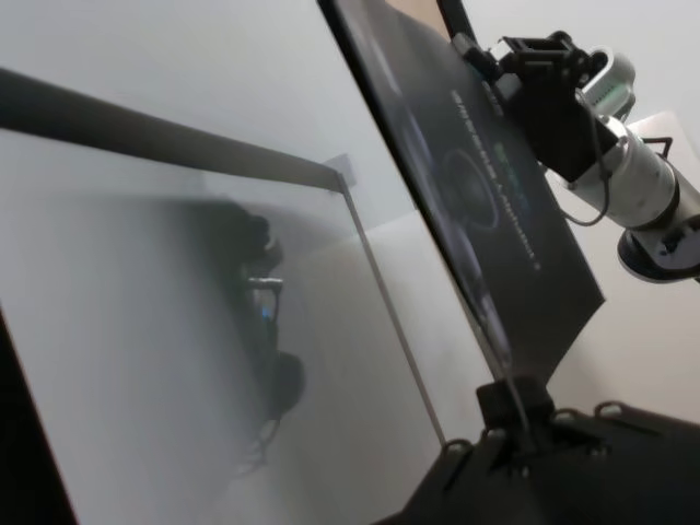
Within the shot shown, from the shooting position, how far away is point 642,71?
153.5 cm

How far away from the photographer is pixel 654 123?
5.091ft

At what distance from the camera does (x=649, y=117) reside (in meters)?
1.55
